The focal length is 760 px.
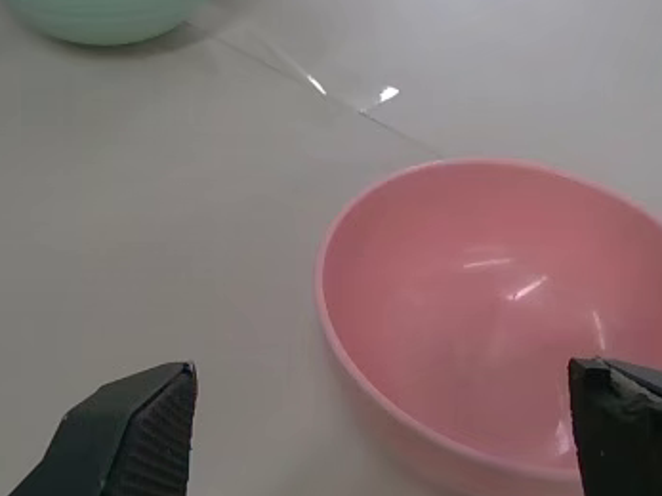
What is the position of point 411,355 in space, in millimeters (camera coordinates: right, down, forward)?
(29, 39, 271)

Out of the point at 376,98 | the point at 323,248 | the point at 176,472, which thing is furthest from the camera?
the point at 376,98

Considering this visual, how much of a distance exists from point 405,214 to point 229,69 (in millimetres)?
186

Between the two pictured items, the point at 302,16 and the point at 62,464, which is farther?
the point at 302,16

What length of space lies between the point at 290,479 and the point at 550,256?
134mm

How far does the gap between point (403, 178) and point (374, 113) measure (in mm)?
143

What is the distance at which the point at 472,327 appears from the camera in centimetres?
28.0

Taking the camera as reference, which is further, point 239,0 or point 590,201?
point 239,0

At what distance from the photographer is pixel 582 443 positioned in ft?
0.324

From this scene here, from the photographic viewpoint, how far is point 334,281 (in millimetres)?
243

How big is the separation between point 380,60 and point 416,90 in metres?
0.034

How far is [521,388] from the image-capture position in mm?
265

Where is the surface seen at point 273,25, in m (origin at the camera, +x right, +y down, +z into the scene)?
(-0.034, -0.132, 0.458)

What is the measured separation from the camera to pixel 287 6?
0.476 metres

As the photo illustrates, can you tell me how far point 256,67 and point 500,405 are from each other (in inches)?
9.74

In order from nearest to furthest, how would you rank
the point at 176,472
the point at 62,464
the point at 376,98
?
the point at 62,464 → the point at 176,472 → the point at 376,98

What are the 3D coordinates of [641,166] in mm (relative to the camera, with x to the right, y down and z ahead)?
(162, -42, 396)

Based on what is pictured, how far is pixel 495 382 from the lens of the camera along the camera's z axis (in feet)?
0.870

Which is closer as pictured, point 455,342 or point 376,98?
point 455,342

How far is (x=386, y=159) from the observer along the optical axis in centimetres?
37.7

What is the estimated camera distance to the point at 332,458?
0.826 feet

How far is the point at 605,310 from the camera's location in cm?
29.0

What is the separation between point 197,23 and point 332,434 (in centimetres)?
28.4
